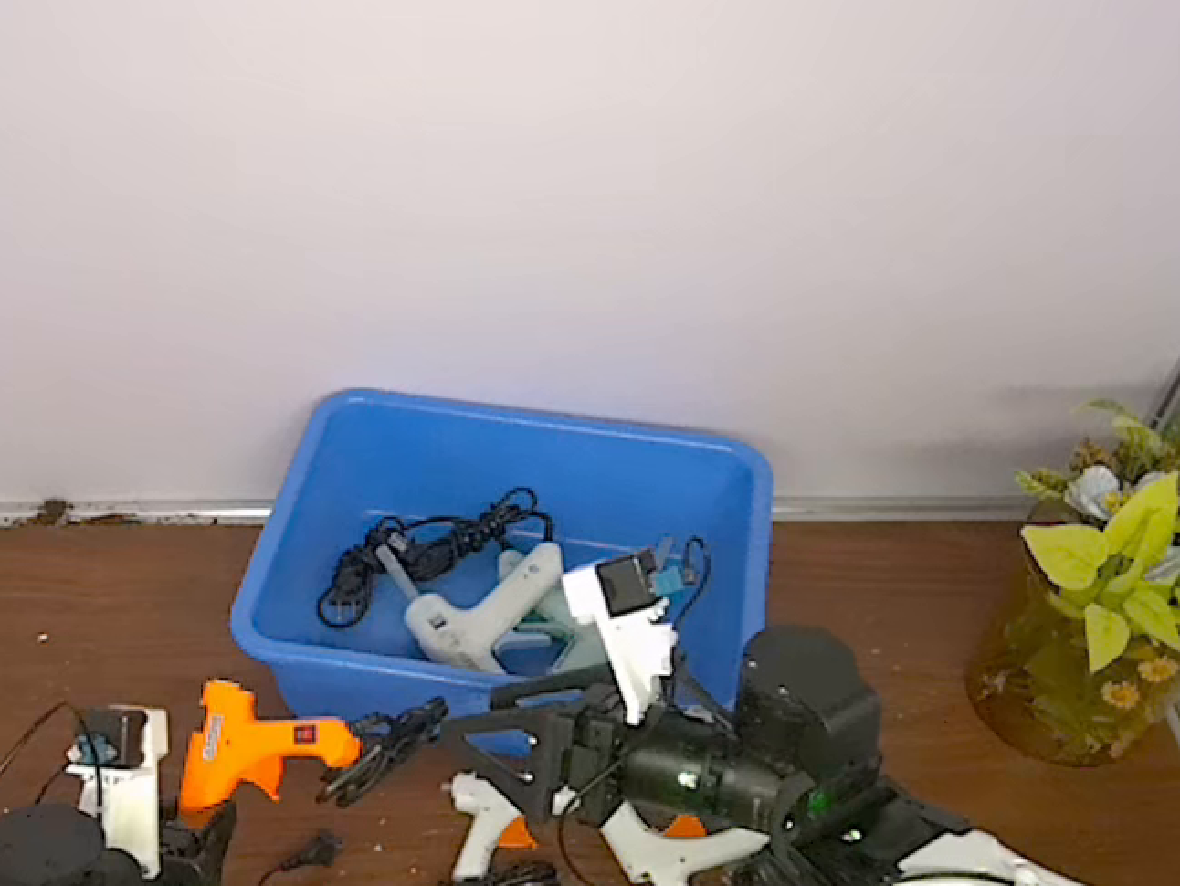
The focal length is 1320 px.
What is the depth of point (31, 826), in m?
0.63
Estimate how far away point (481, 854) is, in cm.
99.1
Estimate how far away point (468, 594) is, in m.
1.15
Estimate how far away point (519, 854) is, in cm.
101.1
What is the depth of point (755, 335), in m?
1.10
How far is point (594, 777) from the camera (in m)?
0.71
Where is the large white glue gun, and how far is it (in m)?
(474, 634), 1.110 m
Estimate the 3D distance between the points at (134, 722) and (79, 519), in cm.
61.5
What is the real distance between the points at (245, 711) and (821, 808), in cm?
34.0
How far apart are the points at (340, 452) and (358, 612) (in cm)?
14.0
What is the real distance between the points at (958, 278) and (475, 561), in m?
0.46
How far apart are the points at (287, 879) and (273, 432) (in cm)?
40.4
